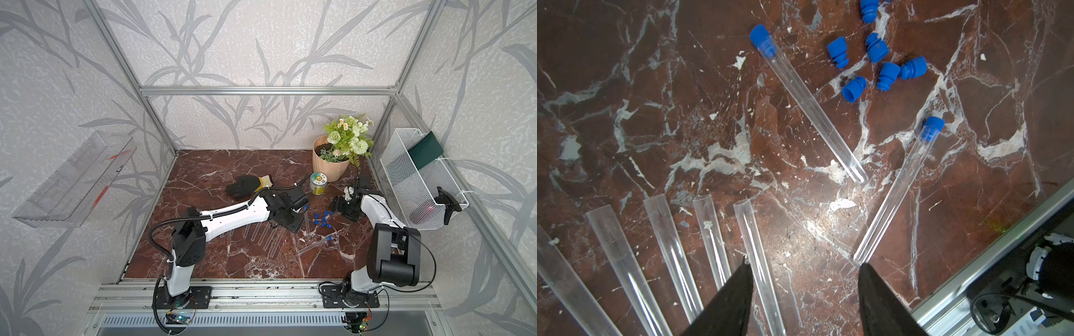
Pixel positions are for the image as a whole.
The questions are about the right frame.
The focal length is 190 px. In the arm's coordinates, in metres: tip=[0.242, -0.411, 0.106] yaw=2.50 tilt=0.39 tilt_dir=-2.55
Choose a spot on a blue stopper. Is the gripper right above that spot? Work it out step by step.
Blue stopper: pixel (762, 39)
Spot straight below the gripper: (792, 211)
Gap right in the picture ≈ -0.023 m
Gap up in the picture ≈ 0.143 m
Picture right, in the arm's axes = (cos(yaw), sin(yaw)) = (cos(2.50), sin(2.50)) = (-0.801, 0.598)
Picture up, in the arm's axes = (-sin(yaw), cos(yaw)) = (-0.598, -0.801)
Move = gap right × picture right + gap up × picture up = -0.023 × (-0.801, 0.598) + 0.143 × (-0.598, -0.801) = (-0.067, -0.128) m
Target = tip + move = (0.242, -0.411) + (-0.067, -0.128) = (0.175, -0.539) m
Length of the move = √((-0.067)² + (-0.128)²) = 0.144 m
Lined up (within 0.02 m)? 0.144 ≥ 0.02, so no
